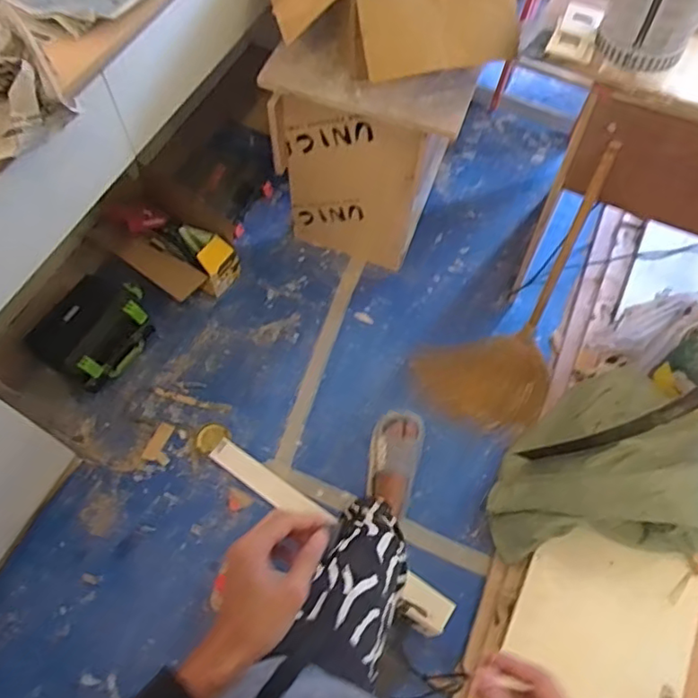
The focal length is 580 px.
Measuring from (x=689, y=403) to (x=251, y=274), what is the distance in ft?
4.20

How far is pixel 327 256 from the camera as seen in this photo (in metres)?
1.95

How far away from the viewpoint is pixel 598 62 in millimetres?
1142

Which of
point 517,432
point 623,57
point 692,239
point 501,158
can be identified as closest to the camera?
point 623,57

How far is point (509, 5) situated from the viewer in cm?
124.2

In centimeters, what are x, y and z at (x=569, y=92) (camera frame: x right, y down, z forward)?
(91.1, -106.0, 240.9)

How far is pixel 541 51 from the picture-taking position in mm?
1168

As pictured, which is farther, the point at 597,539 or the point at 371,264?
the point at 371,264

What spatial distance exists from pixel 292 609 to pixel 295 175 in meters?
1.46

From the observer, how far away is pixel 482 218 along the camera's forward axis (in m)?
2.04

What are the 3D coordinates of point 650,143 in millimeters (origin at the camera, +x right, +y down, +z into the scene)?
(630, -431, 1218)

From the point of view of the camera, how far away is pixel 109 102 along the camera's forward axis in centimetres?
109.5

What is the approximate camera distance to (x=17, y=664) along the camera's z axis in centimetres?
134.6

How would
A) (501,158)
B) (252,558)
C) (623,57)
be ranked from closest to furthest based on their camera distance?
(252,558)
(623,57)
(501,158)

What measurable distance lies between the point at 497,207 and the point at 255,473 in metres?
1.25

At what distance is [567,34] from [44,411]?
148.6cm

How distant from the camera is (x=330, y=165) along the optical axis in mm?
1651

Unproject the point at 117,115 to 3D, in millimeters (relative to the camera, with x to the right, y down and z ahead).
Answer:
(-450, -455, 1134)

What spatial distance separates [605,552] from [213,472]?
1007mm

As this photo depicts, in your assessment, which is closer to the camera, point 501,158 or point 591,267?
point 591,267

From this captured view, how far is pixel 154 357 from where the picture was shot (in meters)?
1.73

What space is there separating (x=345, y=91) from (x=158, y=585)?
1.28 m

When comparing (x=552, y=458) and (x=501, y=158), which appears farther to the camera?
(x=501, y=158)
